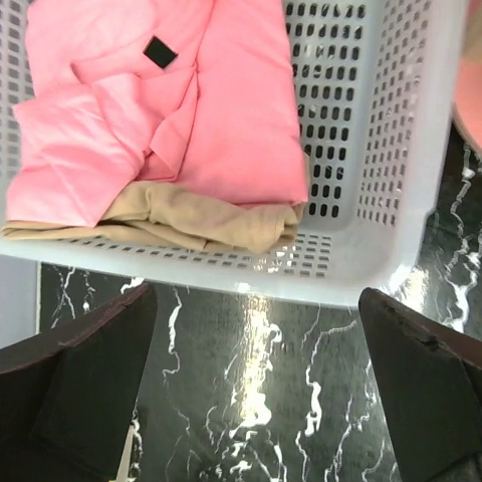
If this photo were printed on thin paper, held up to a light and viewed from the back, on which side would the basket at 377,60 be: left or right?
Options: left | right
left
The basket at 377,60 sits toward which compass direction, east or west, if this photo was taken with the camera level and looking south?
Options: east | west
west
